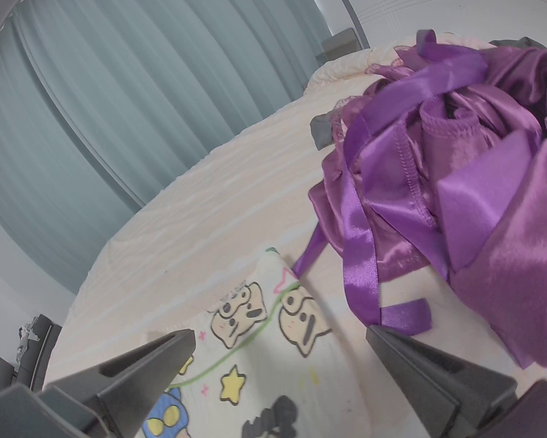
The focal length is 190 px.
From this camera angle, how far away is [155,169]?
1.12 metres

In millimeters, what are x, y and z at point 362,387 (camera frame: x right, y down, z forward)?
(42, 77, 62)

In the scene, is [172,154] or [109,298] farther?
[172,154]

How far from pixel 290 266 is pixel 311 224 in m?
0.04

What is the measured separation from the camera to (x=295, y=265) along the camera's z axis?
0.12m

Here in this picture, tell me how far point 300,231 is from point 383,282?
0.08 m

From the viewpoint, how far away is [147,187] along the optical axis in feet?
3.80

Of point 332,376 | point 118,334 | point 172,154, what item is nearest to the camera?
point 332,376

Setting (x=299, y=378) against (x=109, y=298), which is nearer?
(x=299, y=378)

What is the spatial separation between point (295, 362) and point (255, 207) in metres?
0.18

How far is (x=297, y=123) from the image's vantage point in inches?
17.67

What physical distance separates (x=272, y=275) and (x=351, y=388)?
79 mm

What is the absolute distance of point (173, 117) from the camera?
100.2cm

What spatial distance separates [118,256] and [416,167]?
0.73 metres

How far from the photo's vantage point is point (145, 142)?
3.357ft

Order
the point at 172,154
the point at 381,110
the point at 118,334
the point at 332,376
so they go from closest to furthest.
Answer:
the point at 332,376
the point at 381,110
the point at 118,334
the point at 172,154

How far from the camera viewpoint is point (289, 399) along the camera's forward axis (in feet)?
0.23

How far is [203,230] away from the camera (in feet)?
0.89

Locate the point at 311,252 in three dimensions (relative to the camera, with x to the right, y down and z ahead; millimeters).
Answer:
(26, 23, 125)

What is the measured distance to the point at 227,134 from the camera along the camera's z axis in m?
1.13

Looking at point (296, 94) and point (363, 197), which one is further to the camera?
point (296, 94)

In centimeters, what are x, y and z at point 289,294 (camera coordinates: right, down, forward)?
(0.9, 4.4, 10.4)

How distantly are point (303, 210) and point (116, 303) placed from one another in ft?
1.22
